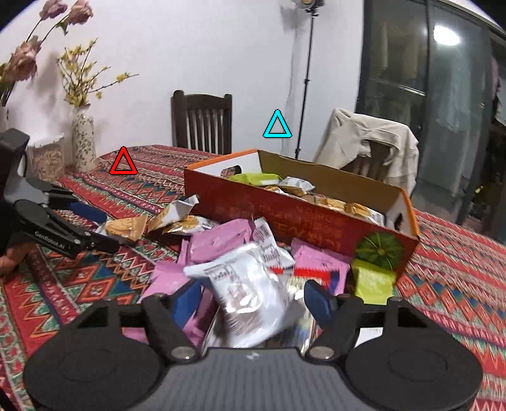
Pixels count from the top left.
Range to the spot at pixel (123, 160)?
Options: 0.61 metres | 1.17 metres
0.61 metres

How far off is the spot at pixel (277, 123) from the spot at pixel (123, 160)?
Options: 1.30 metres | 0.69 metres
1.30 metres

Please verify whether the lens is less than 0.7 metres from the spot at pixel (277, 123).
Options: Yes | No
No

